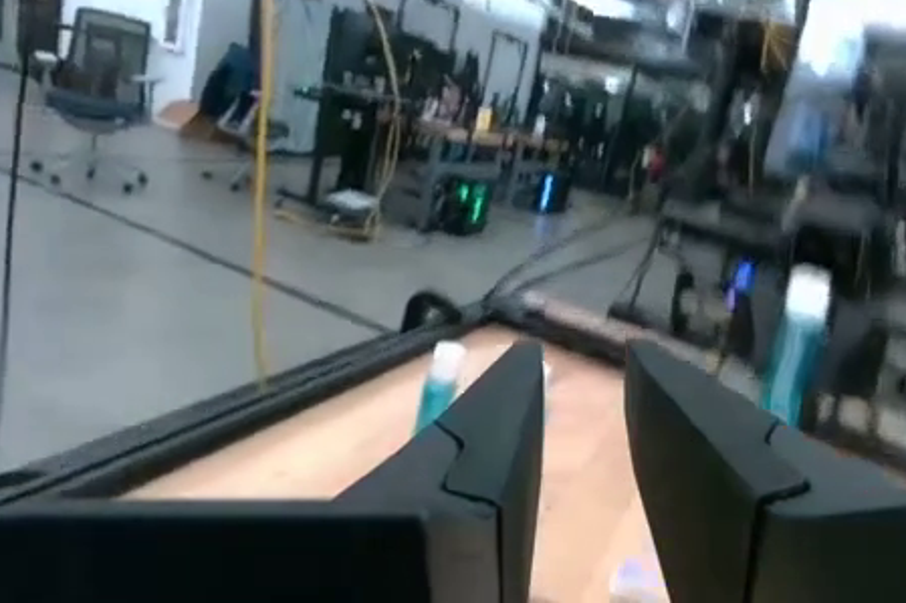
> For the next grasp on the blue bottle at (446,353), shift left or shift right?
Left, no doubt.
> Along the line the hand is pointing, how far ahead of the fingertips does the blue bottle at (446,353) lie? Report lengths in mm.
315 millimeters forward.
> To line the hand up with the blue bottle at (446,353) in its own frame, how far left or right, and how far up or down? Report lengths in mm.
The gripper should go 62 millimeters left and 176 millimeters down.
